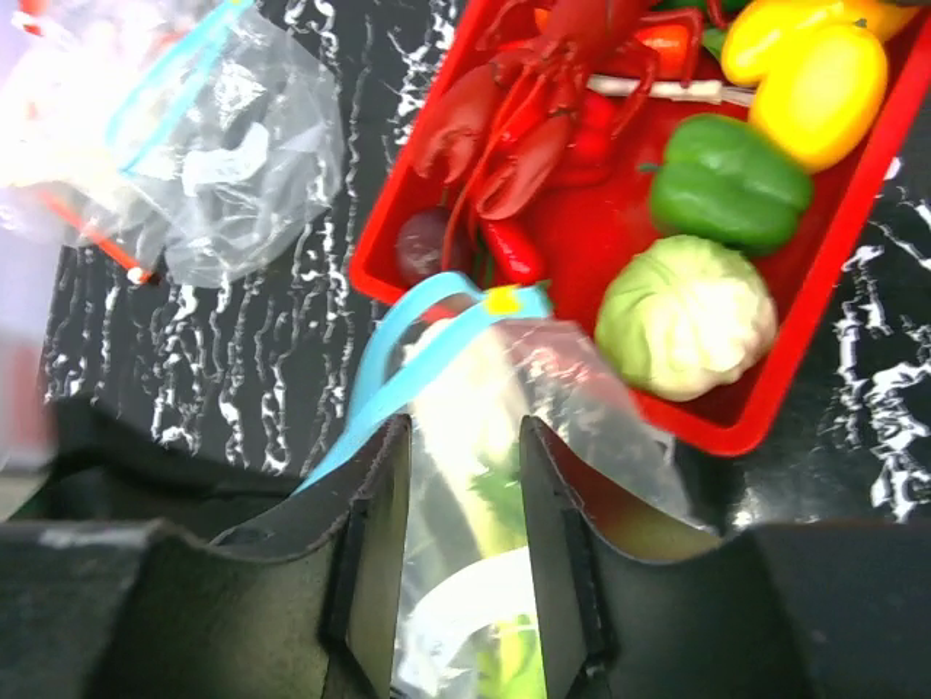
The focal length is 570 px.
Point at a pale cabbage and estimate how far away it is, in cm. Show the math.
Position in the image: (684, 313)
Opposite edges: (632, 260), (738, 378)
Size in pixels = sqrt((738 - 632)^2 + (378 - 260)^2) = 159 px
Actual size ≈ 8.9 cm
Distance from the camera = focal length * actual size / size in pixels = 570 * 8.9 / 159 = 31.9 cm
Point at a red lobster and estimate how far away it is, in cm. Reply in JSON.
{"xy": [540, 102], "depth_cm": 36.6}
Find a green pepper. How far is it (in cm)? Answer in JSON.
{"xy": [728, 182], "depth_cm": 32.6}
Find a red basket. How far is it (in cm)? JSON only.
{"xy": [757, 423], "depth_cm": 29.1}
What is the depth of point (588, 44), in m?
0.36
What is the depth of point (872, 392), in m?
0.34
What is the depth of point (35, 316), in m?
0.70
